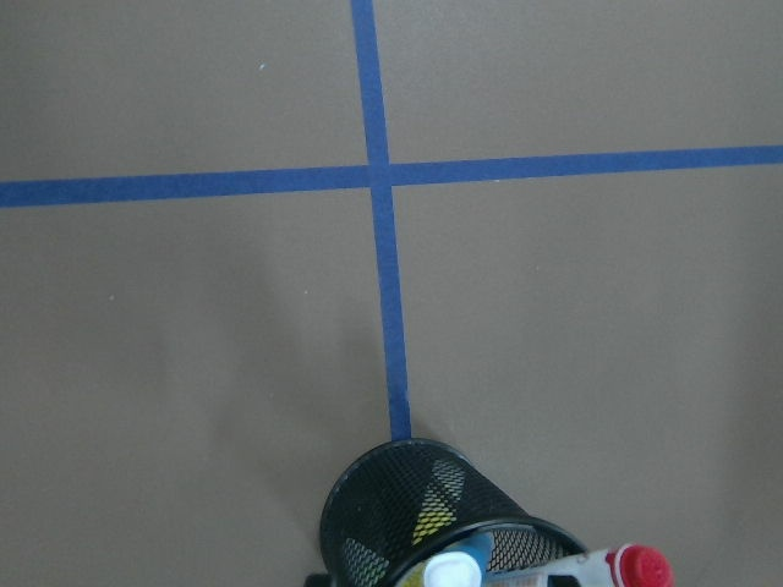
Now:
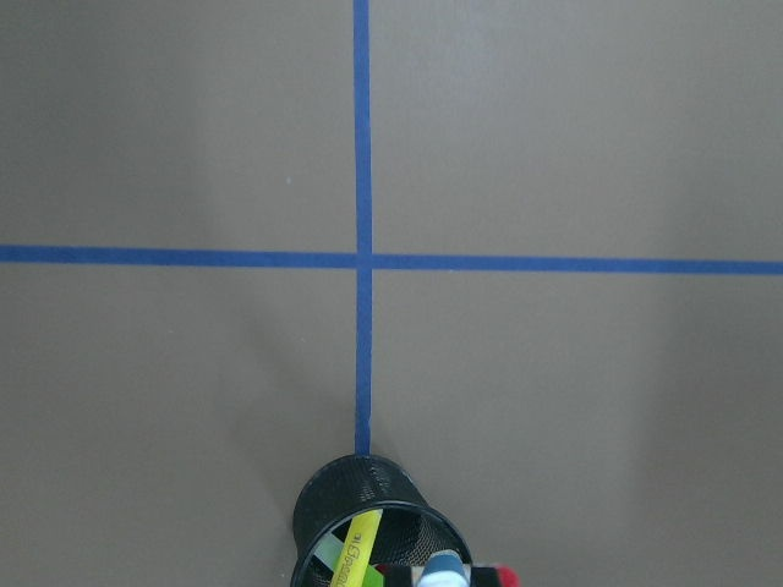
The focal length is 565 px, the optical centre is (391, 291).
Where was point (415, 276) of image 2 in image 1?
[449, 192]
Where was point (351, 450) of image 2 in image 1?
[387, 435]
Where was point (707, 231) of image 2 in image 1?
out of view
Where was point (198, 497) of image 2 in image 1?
[184, 526]
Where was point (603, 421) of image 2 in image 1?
[694, 359]
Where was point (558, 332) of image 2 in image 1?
[635, 251]
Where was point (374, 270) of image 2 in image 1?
[395, 188]
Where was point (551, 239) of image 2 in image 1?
[618, 129]
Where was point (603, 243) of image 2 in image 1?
[681, 132]
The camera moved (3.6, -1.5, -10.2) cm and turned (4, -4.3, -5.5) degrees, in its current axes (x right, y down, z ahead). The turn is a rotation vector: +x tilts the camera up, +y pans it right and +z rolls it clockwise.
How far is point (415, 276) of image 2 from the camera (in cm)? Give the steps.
Match in image 1: (449, 192)
Lens distortion: small
With the camera's turn undone = (449, 192) rotated by (-4, 4.3, 5.5) degrees = (499, 239)
Disparity in x = 499 - 415 = 84 px
Pixels from centre = 499 - 391 = 108 px
Depth = (focal length × move right - pixels from centre × move ahead) / disparity = (565 × 3.6 - 108 × (-10.2)) / 84 = (2034 - (-1101.6)) / 84 = 3135.6 / 84 = 37.3 cm
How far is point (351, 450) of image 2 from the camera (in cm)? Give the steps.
Match in image 1: (387, 435)
Lens distortion: small
With the camera's turn undone = (387, 435) rotated by (-4, 4.3, 5.5) degrees = (414, 479)
Disparity in x = 414 - 351 = 63 px
Pixels from centre = 414 - 391 = 23 px
Depth = (focal length × move right - pixels from centre × move ahead) / disparity = (565 × 3.6 - 23 × (-10.2)) / 63 = (2034 - (-234.6)) / 63 = 2268.6 / 63 = 36.0 cm
